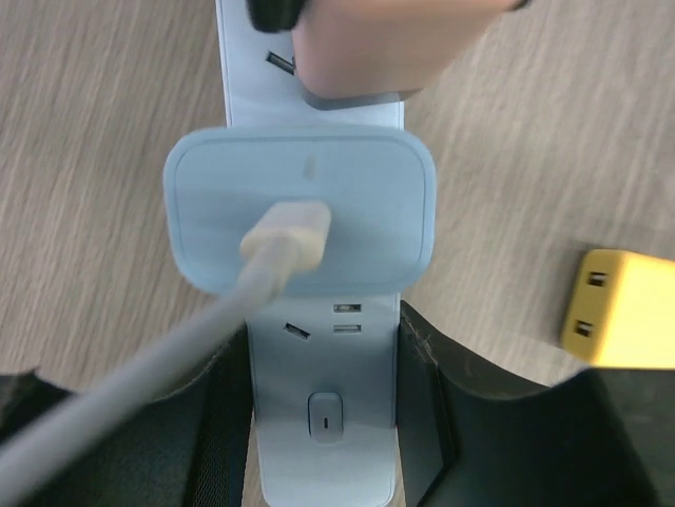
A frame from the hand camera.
the socket seen at column 325, row 364/point column 460, row 325 closer to camera: The socket seen at column 325, row 364.
range delta point column 537, row 90 minus point column 237, row 346: 2.1in.
measured depth of point column 654, row 127: 6.1in.
